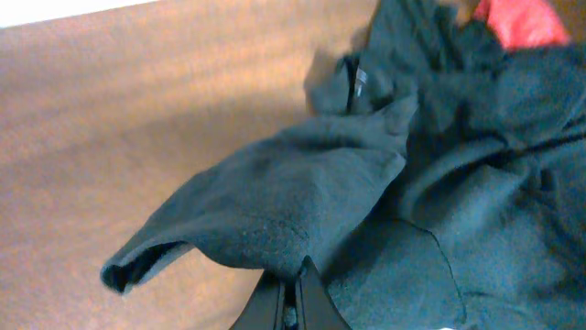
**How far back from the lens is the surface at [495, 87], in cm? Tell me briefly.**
Around 39.4 centimetres.

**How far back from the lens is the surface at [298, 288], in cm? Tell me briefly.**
Around 7.2 centimetres.

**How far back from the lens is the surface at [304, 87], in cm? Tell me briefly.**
Around 36.4 centimetres.

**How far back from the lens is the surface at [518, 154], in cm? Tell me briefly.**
Around 35.2 centimetres.

